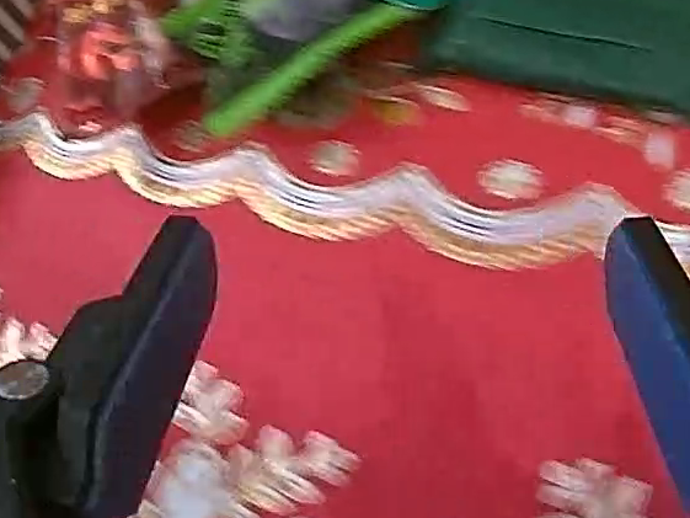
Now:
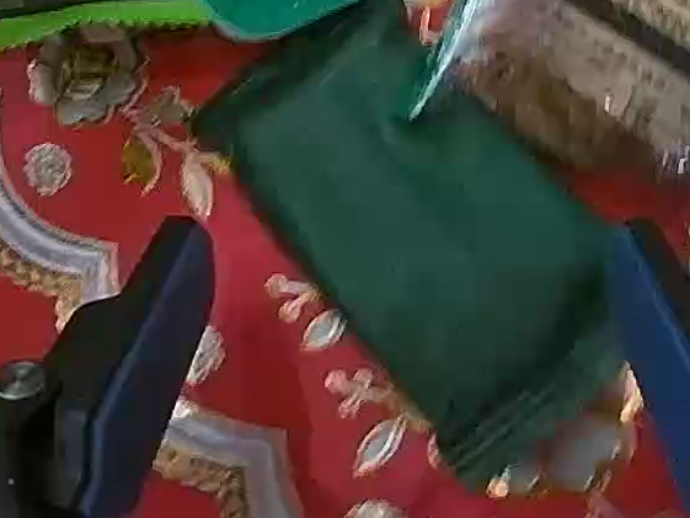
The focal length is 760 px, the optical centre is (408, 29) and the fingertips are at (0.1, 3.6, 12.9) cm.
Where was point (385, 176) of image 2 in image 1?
[551, 7]
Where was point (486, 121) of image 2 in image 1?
out of view
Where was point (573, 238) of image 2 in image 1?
out of view
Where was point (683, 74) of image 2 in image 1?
out of view
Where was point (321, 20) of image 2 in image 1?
out of view
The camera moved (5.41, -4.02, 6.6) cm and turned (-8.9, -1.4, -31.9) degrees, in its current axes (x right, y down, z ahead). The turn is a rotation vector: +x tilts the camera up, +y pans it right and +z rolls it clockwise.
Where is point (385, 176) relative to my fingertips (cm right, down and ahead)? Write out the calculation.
Same point in image 1: (551, 7)
Lens distortion: small
With the camera's turn undone = (551, 7) rotated by (8.9, 1.4, 31.9) degrees = (593, -21)
Disparity in x = 593 − 385 = 208 px
Pixels from centre = 593 − 408 = 185 px
Depth = (focal length × move right − pixels from centre × move ahead) ÷ disparity = (760 × 5.41 − 185 × 6.6) ÷ 208 = (4111.6 − 1221) ÷ 208 = 2890.6 ÷ 208 = 13.9 cm
Right of the camera = (x − centre x) × depth ÷ focal length = (385 − 408) × 13.9 ÷ 760 = -0.4 cm
Down from the camera = (y − centre y) × depth ÷ focal length = (176 − 29) × 13.9 ÷ 760 = 2.7 cm
From the fingertips = (right, down, depth) − fingertips = (-0.4, 2.7, 13.9) − (0.1, 3.6, 12.9) = (-0.5, -0.9, 1.0) cm
Would closing now pinch that exact spot? maybe
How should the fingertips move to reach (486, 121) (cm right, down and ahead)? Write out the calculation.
Same point in image 1: out of view, so can't triangulate
Estimated depth ≈ 14.2 cm
Right of the camera = (x − centre x) × depth ÷ focal length = (486 − 408) × 14.2 ÷ 760 = 1.5 cm
Down from the camera = (y − centre y) × depth ÷ focal length = (121 − 29) × 14.2 ÷ 760 = 1.7 cm
From the fingertips = (right, down, depth) − fingertips = (1.5, 1.7, 14.2) − (0.1, 3.6, 12.9) = (1.4, -1.9, 1.3) cm
Would closing now pinch that exact spot? no
